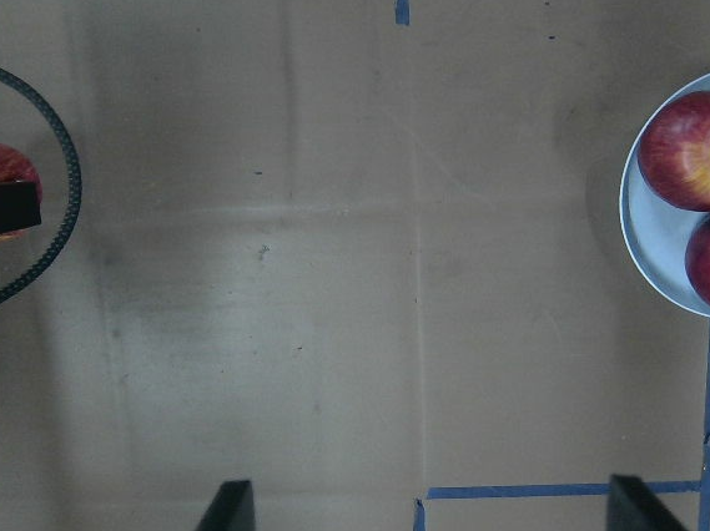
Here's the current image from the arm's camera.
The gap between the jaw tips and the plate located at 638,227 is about 34 centimeters.
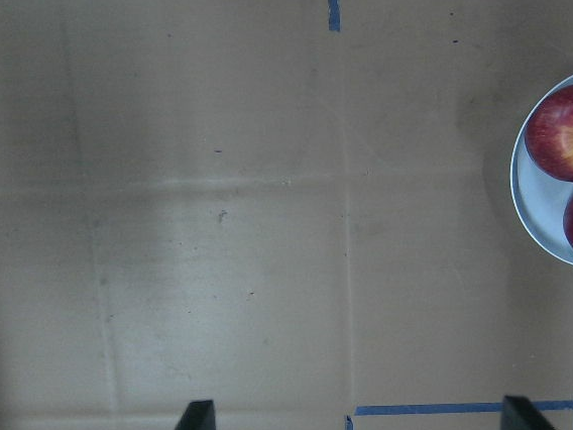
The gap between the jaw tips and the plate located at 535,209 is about 34 centimeters.
